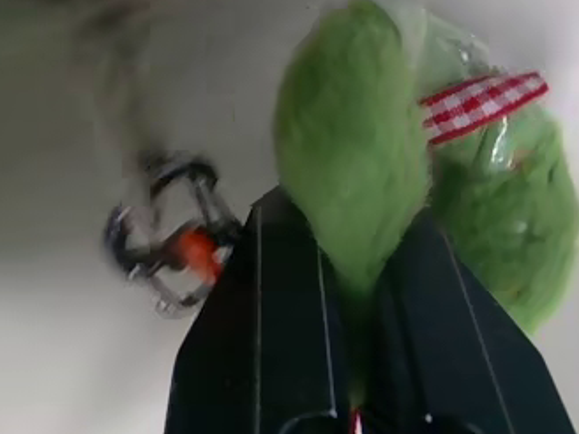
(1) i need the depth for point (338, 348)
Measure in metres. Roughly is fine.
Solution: 0.06 m
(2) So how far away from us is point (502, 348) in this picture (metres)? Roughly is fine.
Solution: 0.07 m
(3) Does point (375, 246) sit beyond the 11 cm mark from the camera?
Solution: no
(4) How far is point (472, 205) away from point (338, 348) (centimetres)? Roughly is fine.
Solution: 5 cm
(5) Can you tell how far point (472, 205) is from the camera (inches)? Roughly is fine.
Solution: 4 in
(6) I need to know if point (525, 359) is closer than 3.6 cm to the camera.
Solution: no
